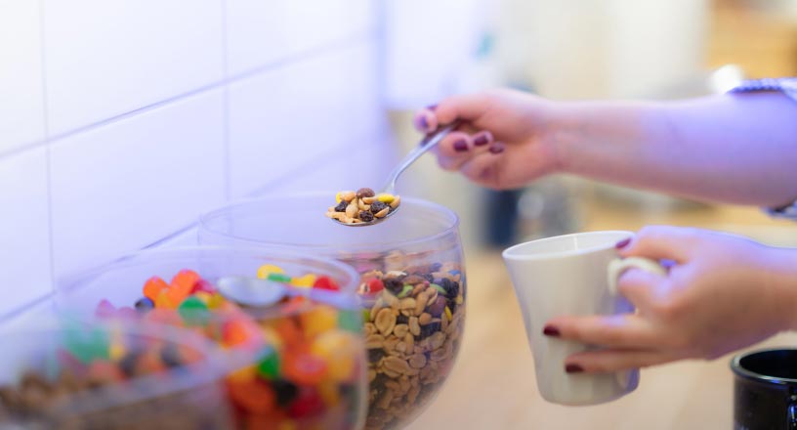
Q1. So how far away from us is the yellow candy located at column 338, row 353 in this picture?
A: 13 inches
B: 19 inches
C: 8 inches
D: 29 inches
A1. D

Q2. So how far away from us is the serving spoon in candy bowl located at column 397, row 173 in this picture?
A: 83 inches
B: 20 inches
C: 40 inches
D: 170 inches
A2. C

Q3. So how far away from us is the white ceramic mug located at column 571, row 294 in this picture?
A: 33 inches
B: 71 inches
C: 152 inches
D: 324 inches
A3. A

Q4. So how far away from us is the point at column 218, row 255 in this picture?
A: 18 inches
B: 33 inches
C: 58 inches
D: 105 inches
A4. B

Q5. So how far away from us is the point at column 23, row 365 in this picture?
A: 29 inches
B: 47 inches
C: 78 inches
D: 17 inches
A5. A

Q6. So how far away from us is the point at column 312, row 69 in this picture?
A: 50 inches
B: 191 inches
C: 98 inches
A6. A

